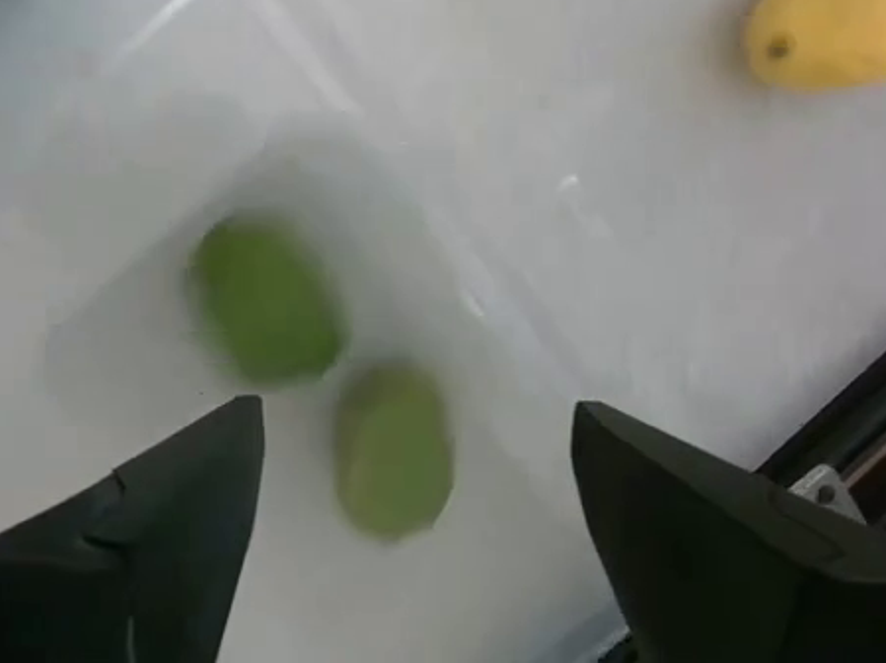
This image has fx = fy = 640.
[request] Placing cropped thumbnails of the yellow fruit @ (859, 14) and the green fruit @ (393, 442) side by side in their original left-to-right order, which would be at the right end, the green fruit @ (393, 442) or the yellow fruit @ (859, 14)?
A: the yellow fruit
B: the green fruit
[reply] A: the yellow fruit
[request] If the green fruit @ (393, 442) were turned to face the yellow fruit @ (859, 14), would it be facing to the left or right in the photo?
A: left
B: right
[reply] B: right
